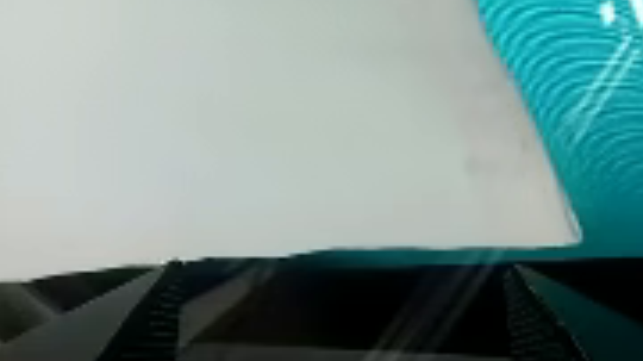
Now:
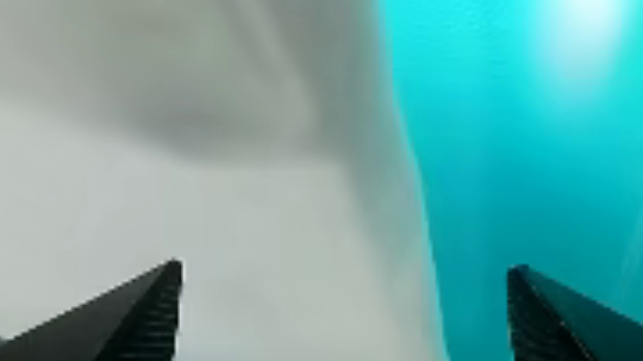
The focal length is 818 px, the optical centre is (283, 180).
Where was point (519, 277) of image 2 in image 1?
on the gripper
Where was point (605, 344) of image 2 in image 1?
on the gripper
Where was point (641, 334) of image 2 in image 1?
on the gripper
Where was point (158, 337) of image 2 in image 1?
on the gripper
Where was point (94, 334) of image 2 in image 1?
on the gripper
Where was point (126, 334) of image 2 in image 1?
on the gripper
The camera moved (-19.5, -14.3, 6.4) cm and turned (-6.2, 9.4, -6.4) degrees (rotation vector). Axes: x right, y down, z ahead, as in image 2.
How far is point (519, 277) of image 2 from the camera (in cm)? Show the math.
Match in image 1: it moves with the camera, so can't triangulate
Depth: about 15.8 cm
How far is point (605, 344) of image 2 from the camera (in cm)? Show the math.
Match in image 1: it moves with the camera, so can't triangulate
Depth: about 12.3 cm
